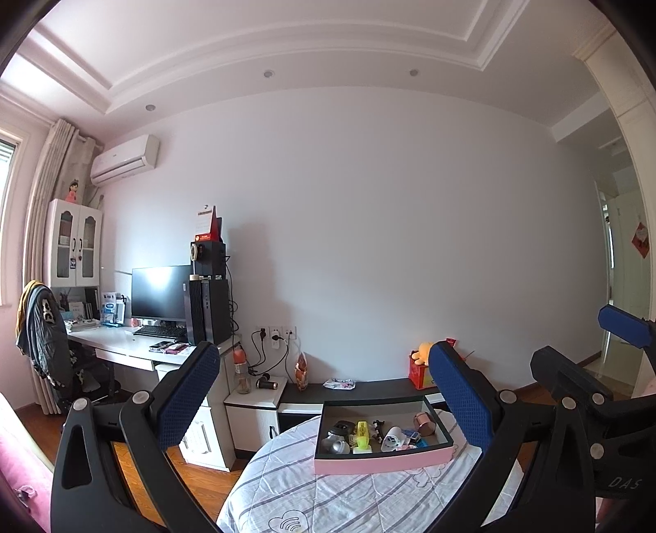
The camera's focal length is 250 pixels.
Measured point to point, the silver mouse @ (335, 446) and the copper-coloured cylinder @ (425, 423) are 22 cm apart.
From where the picture was taken, the white cup @ (392, 438) is about 44 cm away.
Looking through the camera, the pink box @ (381, 462) is about 37 cm away.
